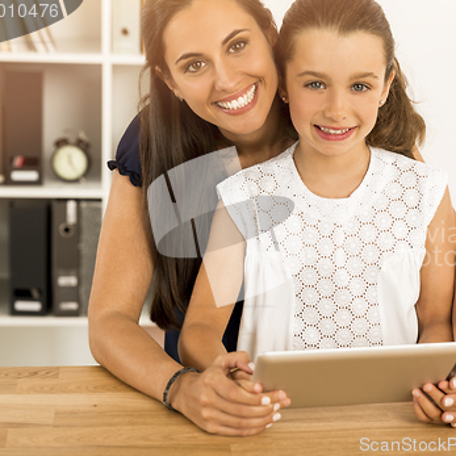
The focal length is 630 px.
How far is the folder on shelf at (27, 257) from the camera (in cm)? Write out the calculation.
Edges: (30, 200), (29, 315)
Actual size ≈ 39.5 cm
Size in pixels = √((30 − 29)² + (315 − 200)²) = 115 px
Depth = focal length × actual size ÷ size in pixels = 630 × 39.5 ÷ 115 = 216.4 cm
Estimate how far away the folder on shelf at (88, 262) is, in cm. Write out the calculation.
Edges: (86, 201), (86, 315)
Actual size ≈ 39.7 cm
Size in pixels = 315 − 201 = 114 px
Depth = focal length × actual size ÷ size in pixels = 630 × 39.7 ÷ 114 = 219.4 cm
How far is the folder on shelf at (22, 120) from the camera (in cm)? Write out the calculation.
Edges: (22, 70), (22, 183)
Actual size ≈ 38.2 cm
Size in pixels = 183 − 70 = 113 px
Depth = focal length × actual size ÷ size in pixels = 630 × 38.2 ÷ 113 = 213.0 cm
